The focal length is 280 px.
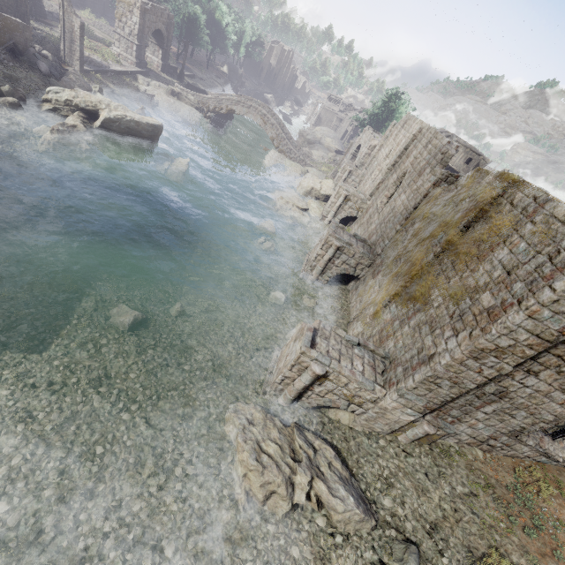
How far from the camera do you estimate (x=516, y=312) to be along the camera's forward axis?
6926 millimetres

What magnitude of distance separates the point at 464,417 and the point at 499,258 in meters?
5.43

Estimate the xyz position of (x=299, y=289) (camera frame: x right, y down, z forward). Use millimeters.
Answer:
(1053, 405, 17281)

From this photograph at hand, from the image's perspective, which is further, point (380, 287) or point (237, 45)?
point (237, 45)

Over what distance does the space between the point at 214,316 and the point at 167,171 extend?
1559 centimetres

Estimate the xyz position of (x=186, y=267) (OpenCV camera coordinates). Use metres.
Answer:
(-5.43, -0.88, 16.00)

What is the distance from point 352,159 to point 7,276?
41.2 metres

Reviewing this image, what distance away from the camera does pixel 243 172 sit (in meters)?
31.1

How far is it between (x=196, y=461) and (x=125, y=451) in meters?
2.03

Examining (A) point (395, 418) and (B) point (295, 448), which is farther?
(A) point (395, 418)

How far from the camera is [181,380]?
10.5 metres

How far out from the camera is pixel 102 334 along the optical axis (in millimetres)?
10773

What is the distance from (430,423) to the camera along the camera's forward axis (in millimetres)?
9883

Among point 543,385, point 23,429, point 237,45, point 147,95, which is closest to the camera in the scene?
point 23,429

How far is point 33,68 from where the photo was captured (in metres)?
21.2

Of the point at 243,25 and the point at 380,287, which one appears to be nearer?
the point at 380,287

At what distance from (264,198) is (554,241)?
22145 mm

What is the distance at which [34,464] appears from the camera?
7207mm

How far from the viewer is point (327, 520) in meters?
8.19

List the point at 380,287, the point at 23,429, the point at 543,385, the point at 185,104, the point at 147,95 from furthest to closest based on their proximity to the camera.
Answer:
the point at 185,104, the point at 147,95, the point at 380,287, the point at 543,385, the point at 23,429

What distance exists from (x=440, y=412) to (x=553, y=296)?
17.8 ft

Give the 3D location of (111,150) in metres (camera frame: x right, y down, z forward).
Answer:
(-12.76, -9.86, 21.11)

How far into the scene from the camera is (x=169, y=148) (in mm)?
27172
